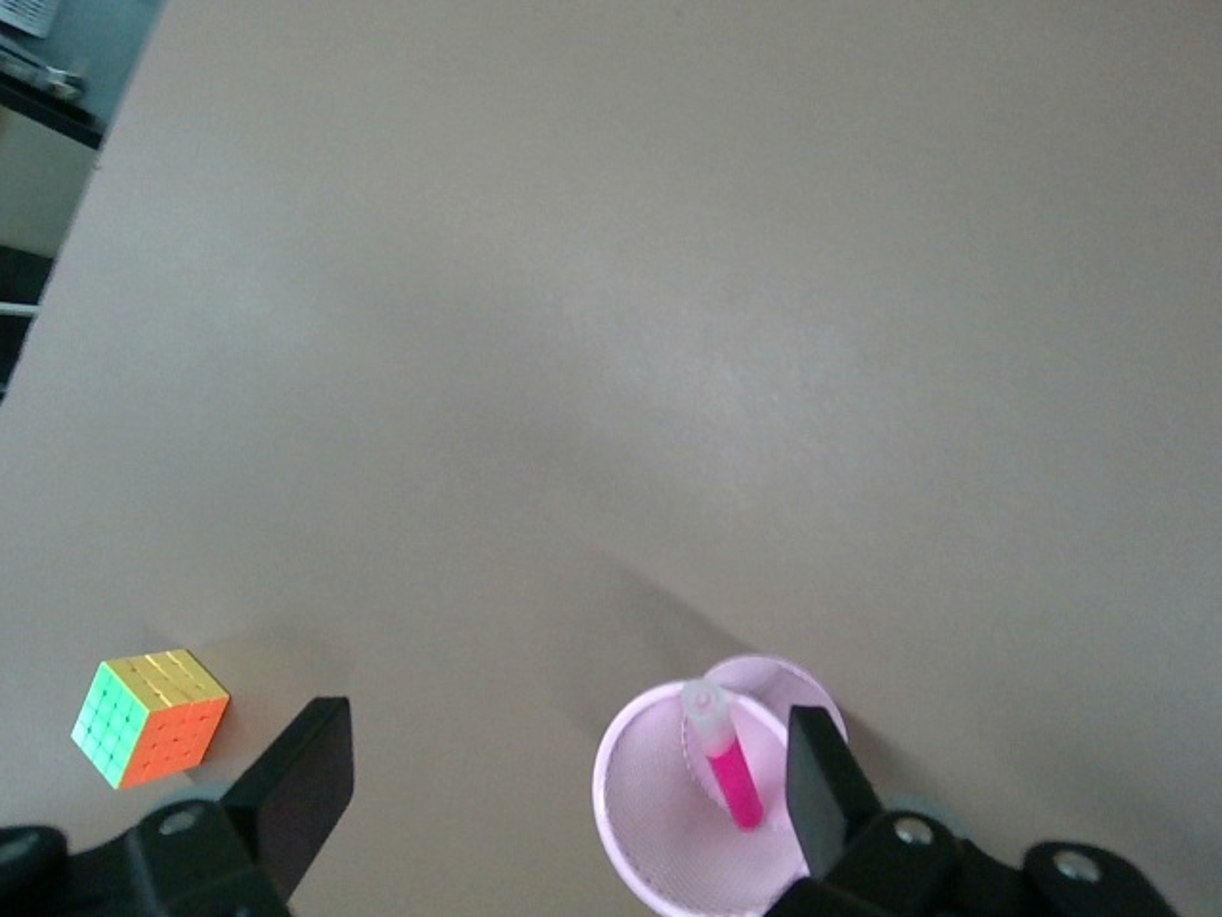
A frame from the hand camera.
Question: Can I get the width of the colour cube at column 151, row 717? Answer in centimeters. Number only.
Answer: 8.4

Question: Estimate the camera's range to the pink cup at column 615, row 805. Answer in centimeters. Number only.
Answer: 29.6

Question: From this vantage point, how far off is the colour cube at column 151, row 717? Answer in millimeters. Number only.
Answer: 465

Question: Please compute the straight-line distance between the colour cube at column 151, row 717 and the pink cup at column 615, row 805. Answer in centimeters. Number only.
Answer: 34.0

